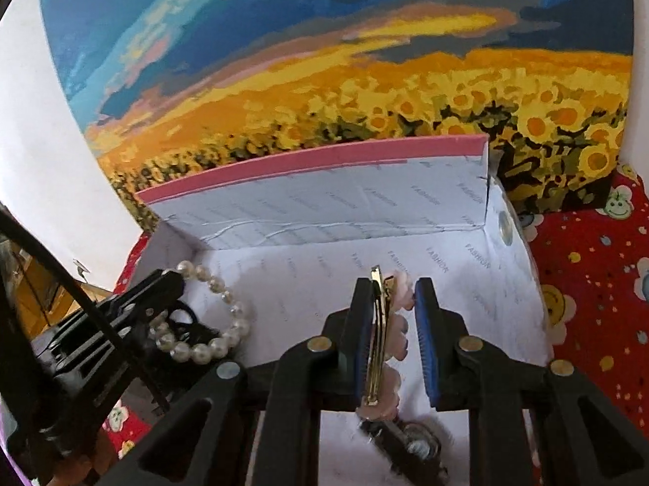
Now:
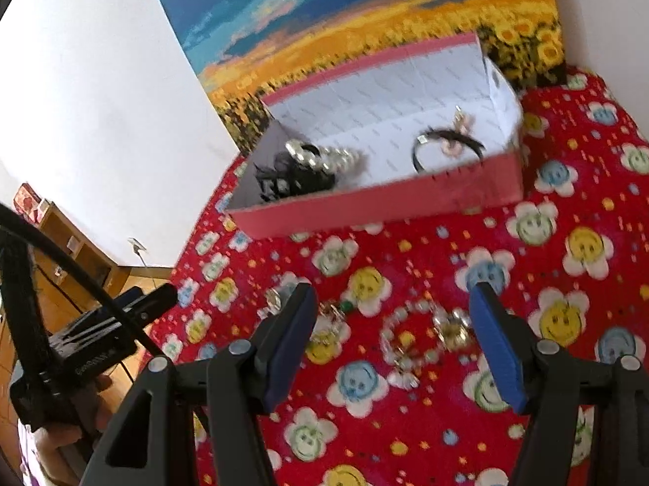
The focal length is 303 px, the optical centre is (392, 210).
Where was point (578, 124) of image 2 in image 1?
[619, 310]
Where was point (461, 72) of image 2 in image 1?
[441, 195]
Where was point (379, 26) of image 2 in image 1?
[297, 91]
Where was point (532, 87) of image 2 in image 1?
[553, 212]
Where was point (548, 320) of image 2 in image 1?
out of view
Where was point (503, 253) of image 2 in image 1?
out of view
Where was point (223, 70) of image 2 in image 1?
[104, 134]
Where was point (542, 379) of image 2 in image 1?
on the gripper
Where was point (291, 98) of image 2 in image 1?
[172, 199]
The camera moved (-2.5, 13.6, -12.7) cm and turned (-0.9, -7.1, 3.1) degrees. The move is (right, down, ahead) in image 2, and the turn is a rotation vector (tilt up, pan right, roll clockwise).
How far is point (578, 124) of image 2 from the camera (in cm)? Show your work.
Same point in image 1: (619, 310)
Lens distortion: too large to triangulate
Depth by eye ≈ 24.5 cm
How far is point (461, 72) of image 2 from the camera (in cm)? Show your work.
Same point in image 1: (441, 195)
Lens distortion: too large to triangulate
Depth by eye ≈ 29.6 cm
